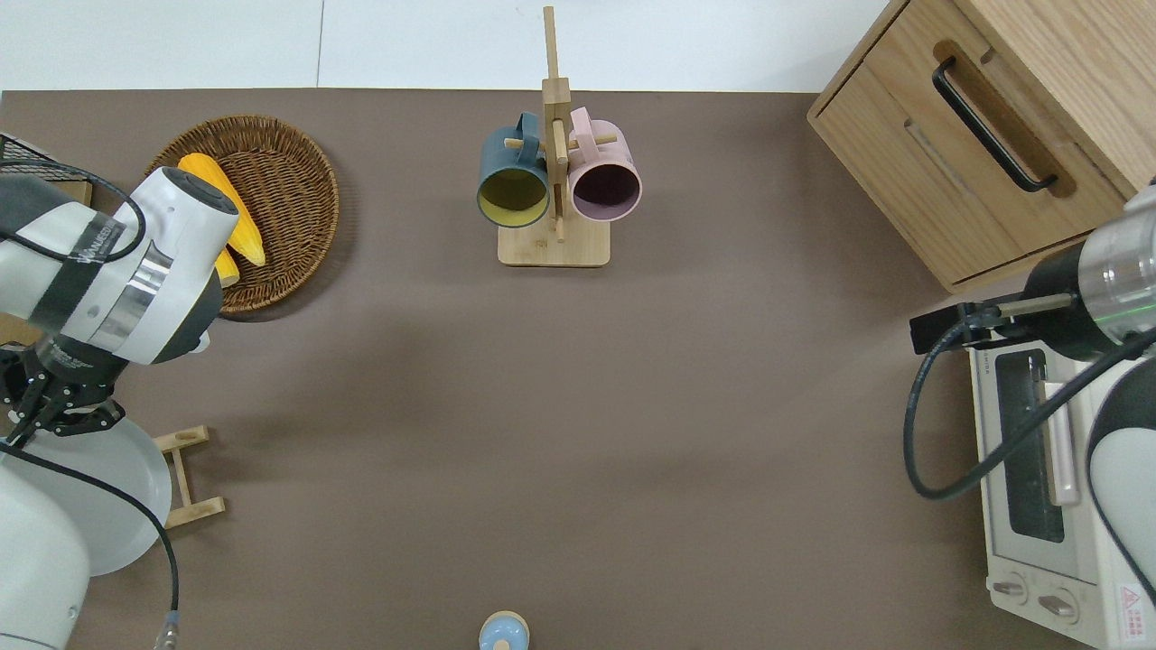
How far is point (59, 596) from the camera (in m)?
0.375
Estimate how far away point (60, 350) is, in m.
0.582
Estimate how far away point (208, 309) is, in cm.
52.0
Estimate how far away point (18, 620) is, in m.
0.351
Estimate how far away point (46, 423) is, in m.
0.635
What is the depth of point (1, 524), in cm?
36.4
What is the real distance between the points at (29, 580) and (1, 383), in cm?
36.7
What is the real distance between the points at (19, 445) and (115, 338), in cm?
29.5
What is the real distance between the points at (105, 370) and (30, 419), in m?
0.125
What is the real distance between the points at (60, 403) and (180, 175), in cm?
27.8
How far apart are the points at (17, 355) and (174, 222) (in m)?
0.259
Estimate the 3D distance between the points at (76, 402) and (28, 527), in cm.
31.4
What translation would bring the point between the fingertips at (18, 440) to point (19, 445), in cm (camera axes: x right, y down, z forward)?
1.0, 0.4, -1.0
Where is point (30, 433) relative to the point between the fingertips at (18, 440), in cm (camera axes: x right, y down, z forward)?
2.5, -0.9, -1.4
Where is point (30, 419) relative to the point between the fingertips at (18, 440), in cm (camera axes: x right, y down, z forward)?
2.2, -2.3, -1.1
